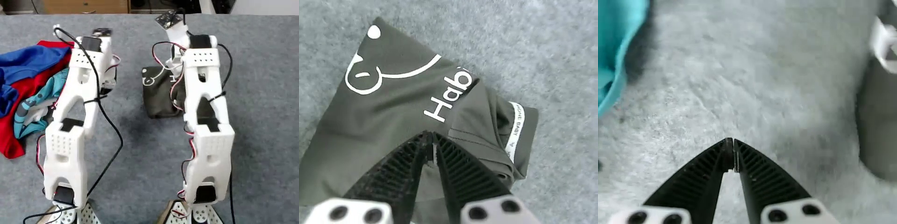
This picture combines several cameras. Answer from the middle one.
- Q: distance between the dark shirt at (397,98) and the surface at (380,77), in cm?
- 2.1 centimetres.
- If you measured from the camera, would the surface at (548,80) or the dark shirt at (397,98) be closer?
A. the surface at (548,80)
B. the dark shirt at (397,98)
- B
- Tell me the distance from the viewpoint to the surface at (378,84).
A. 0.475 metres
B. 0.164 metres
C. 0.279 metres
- B
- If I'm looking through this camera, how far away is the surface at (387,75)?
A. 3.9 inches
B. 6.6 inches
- B
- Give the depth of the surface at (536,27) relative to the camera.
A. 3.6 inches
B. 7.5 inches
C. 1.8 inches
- B
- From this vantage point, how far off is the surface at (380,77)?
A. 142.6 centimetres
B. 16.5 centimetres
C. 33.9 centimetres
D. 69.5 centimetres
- B
